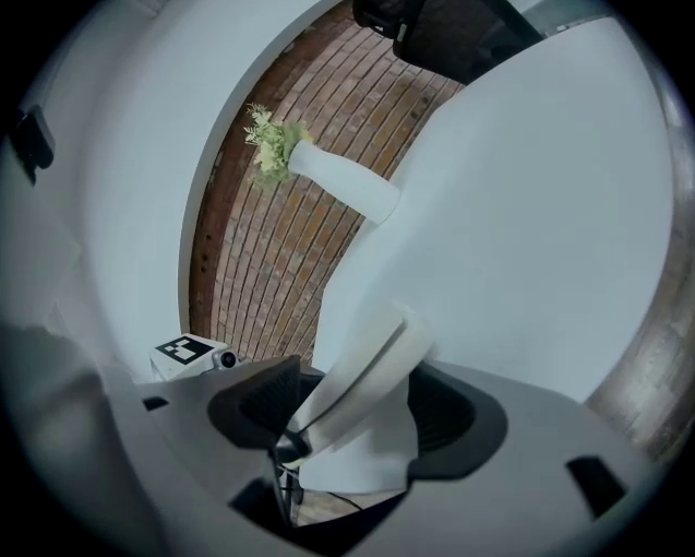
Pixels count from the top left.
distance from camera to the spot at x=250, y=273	77.8 centimetres
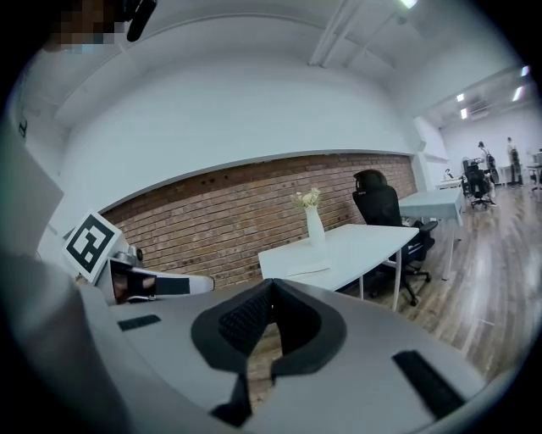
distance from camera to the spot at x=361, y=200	97.6 centimetres
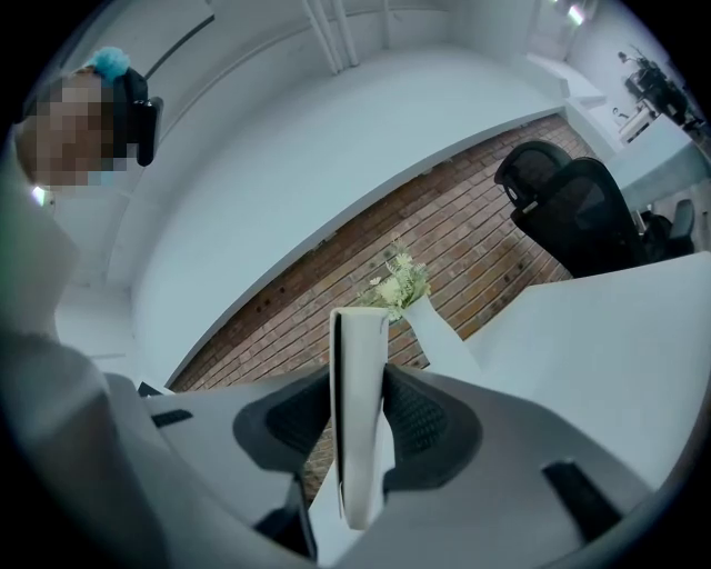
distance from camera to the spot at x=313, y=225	70.0 centimetres
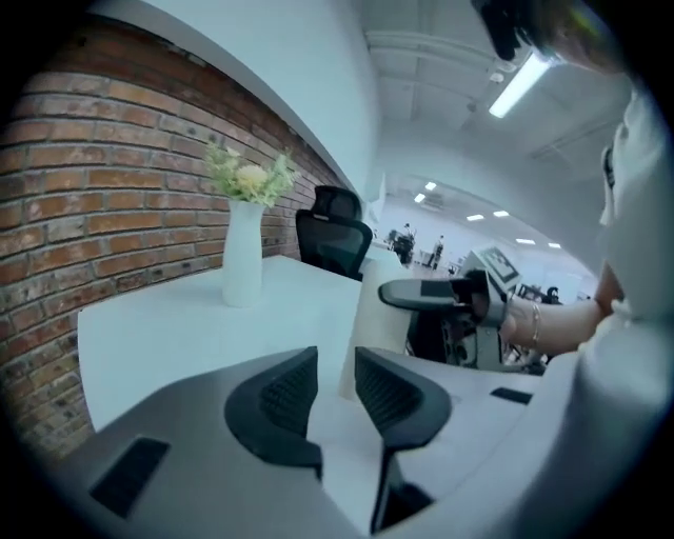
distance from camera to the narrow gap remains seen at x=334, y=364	26.3 centimetres
